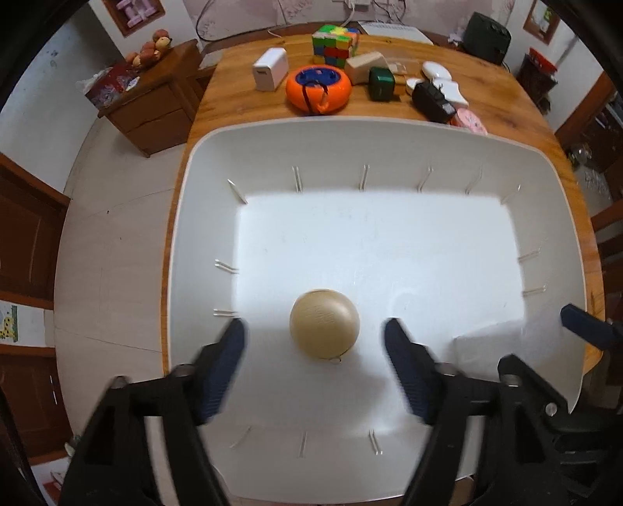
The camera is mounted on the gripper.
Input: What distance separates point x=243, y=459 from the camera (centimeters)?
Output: 12.6 centimeters.
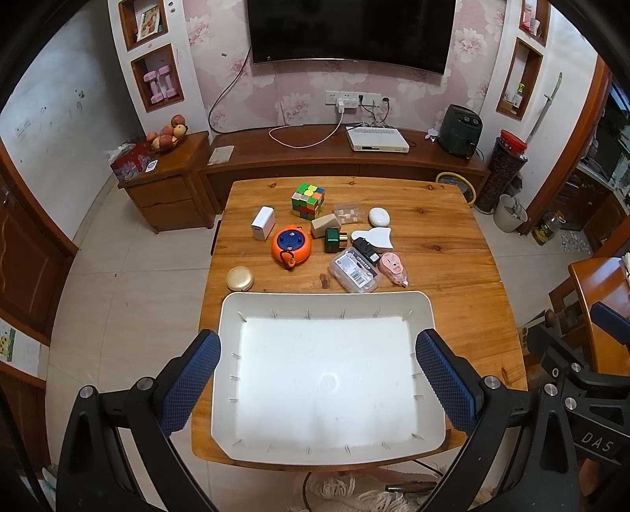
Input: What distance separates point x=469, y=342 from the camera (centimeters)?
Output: 41.1 centimeters.
